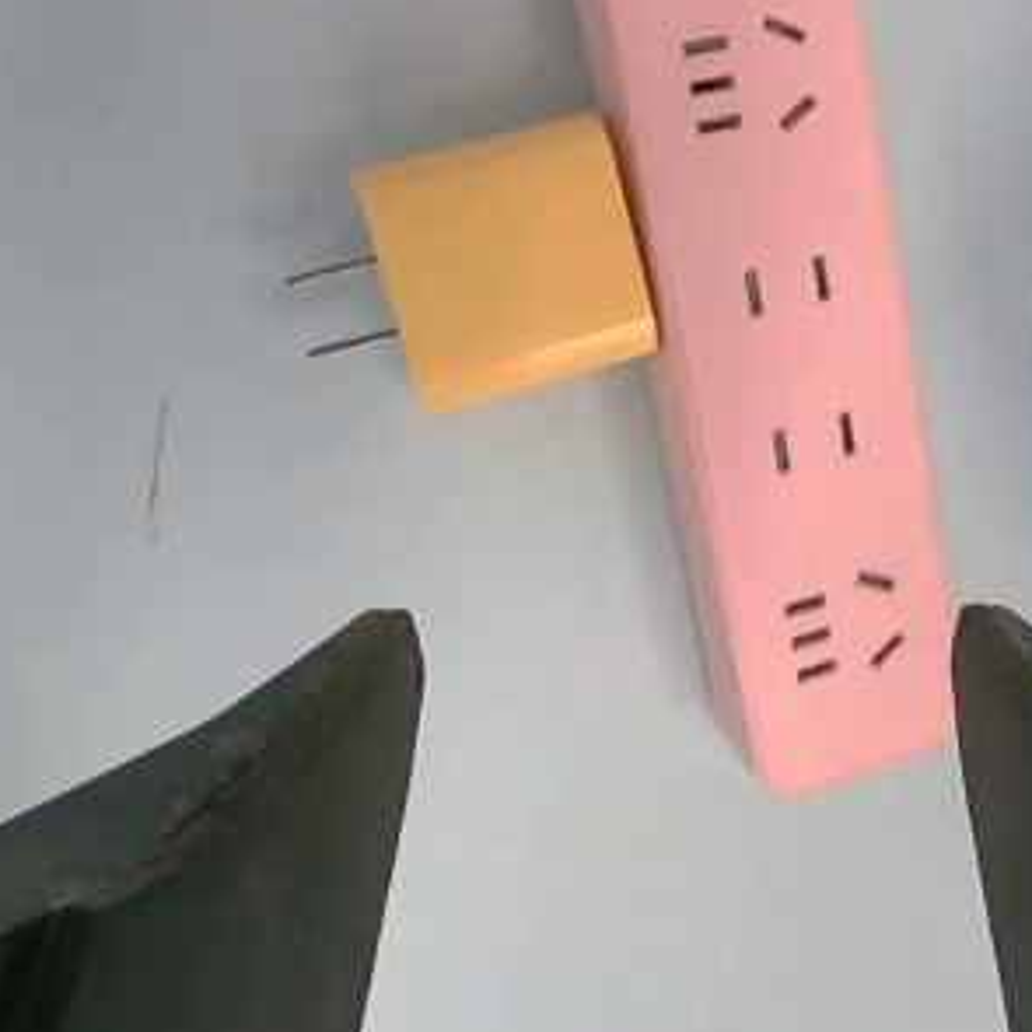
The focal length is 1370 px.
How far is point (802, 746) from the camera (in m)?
0.249
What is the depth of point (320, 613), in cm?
25.0
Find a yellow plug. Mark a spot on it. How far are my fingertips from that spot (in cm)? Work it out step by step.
Where the fingertips would meet: pixel (680, 642), depth ≈ 14.9 cm
Yellow plug: pixel (502, 239), depth ≈ 22.3 cm
Ahead = object depth - fingertip depth = 22.3 - 14.9 = 7.4 cm
Right of the fingertips ≈ -3.0 cm
Down from the fingertips ≈ -5.7 cm
Total distance = sqrt(ahead^2 + right^2 + down^2) = sqrt(7.4^2 + (-3.0)^2 + (-5.7)^2) = 9.8 cm
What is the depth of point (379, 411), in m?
0.246
